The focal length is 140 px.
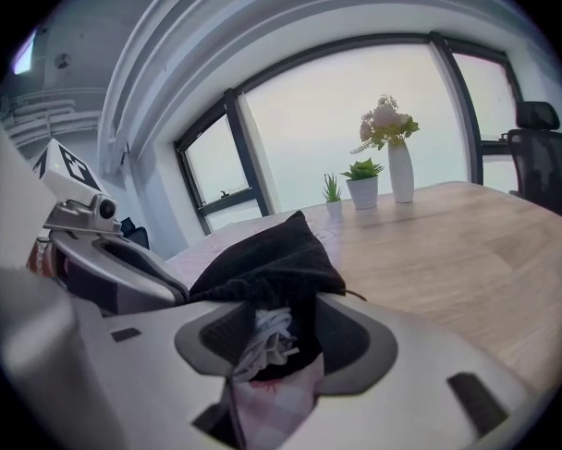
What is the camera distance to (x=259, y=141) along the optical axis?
3.408ft

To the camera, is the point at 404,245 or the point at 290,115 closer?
the point at 404,245

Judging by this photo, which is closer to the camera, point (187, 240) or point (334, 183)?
point (334, 183)

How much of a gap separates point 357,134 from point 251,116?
0.826 metres

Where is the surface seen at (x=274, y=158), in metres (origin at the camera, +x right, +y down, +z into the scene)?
(-0.050, -0.535, 1.060)

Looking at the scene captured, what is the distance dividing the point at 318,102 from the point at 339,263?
1.081 meters

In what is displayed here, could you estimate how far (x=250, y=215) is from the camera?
131.4 centimetres

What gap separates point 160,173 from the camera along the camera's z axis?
1.182 metres

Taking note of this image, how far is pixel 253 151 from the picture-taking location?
1048 mm

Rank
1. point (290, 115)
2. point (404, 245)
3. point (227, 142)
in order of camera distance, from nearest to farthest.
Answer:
point (404, 245) → point (290, 115) → point (227, 142)

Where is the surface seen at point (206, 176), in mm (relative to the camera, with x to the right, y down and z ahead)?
(-813, -523, 1385)

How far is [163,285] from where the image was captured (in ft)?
0.216

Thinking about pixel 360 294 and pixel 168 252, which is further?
pixel 168 252

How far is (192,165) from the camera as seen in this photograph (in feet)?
4.588

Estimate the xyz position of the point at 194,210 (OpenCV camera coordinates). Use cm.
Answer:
(-103.1, -17.6, 152.0)

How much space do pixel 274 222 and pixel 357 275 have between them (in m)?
0.464

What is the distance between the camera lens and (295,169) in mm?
1035

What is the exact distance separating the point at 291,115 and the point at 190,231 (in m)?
1.522

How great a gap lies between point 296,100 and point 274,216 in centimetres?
88.0

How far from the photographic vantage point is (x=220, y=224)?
5.056ft

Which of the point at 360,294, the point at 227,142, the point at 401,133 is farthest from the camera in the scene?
the point at 227,142

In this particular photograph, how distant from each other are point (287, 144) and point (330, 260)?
100.2cm

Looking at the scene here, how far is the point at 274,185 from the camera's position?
3.780 ft
